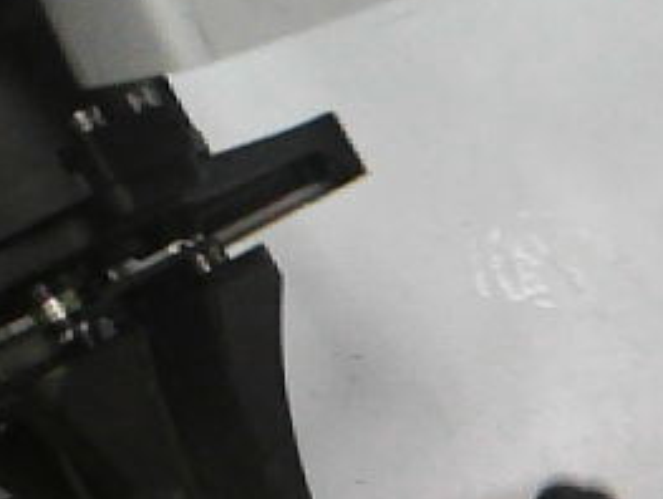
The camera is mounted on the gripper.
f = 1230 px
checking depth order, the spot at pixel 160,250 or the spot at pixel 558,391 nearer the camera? The spot at pixel 160,250.
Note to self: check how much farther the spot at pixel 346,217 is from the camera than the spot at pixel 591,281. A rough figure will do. 7 cm.
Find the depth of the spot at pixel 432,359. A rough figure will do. 39 cm.
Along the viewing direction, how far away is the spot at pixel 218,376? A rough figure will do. 24 cm.
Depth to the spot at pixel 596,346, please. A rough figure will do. 35 cm.
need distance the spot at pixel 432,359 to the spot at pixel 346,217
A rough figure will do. 7 cm.
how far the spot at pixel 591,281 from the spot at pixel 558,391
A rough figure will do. 3 cm.
